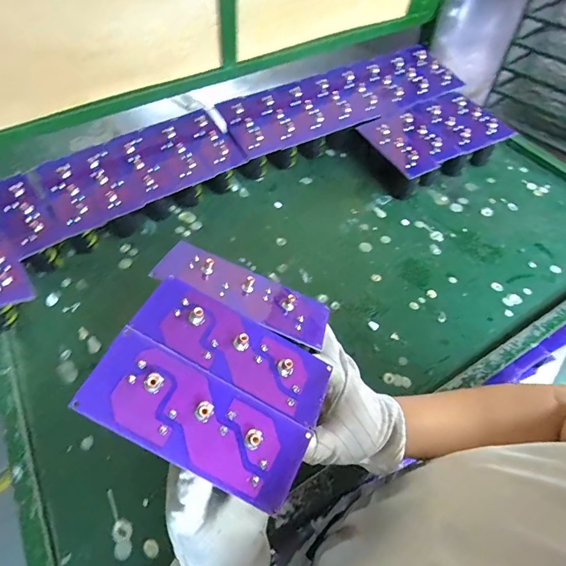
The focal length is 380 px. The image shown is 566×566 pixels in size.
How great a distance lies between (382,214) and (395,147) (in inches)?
4.21

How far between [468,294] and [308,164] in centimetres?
32.6

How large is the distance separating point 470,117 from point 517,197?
15.4 cm

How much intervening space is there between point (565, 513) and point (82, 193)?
58.0cm

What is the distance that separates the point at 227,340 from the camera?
262 millimetres

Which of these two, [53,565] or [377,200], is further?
[377,200]

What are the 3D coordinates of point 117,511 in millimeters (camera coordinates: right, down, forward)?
(-154, 214, 355)

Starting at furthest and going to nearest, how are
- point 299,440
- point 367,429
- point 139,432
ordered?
point 367,429, point 299,440, point 139,432

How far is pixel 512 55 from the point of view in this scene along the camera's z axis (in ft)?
7.382

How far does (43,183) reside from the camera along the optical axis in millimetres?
522

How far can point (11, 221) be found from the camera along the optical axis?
489mm

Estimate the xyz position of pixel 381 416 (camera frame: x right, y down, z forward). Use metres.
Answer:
(0.080, 0.108, 0.307)

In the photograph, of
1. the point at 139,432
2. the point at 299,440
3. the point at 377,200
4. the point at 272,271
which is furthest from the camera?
the point at 377,200

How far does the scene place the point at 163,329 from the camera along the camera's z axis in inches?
9.74

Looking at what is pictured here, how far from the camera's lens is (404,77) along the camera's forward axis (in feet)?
2.264

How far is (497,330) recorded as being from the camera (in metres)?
0.457

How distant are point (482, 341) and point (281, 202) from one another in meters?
0.336

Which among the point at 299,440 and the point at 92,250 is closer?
the point at 299,440

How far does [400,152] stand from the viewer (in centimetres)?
57.4

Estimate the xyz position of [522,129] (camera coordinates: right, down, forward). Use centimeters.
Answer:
(145.7, -93.3, 230.5)

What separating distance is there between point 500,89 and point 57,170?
268.0 cm

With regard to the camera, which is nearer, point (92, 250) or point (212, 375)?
point (212, 375)

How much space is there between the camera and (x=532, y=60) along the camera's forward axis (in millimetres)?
2154
